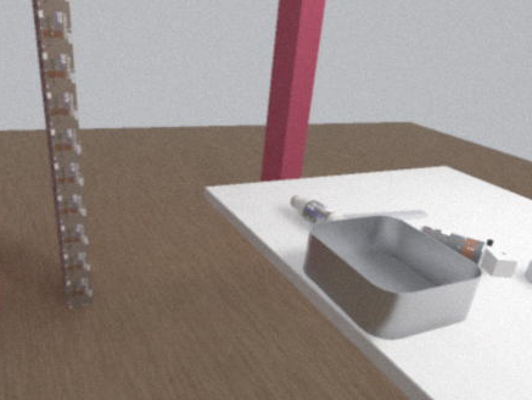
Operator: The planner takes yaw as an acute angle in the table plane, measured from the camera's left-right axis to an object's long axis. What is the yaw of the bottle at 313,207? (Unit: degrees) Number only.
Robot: 56
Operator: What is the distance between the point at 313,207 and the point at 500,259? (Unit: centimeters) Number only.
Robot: 38.0
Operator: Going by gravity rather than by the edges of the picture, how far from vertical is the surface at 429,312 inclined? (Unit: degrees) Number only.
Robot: 0
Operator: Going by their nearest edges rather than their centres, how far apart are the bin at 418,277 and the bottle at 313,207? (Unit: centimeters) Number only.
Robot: 7.8
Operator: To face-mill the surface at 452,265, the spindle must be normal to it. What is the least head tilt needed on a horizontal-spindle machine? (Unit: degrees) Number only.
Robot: 0
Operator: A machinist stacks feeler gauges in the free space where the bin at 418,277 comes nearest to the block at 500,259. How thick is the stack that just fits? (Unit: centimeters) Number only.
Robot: 14.1
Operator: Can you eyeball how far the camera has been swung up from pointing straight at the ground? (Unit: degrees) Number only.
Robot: 69
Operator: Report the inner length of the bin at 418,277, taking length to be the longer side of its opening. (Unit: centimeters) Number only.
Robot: 24.0
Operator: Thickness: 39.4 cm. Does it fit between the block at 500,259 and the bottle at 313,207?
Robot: no
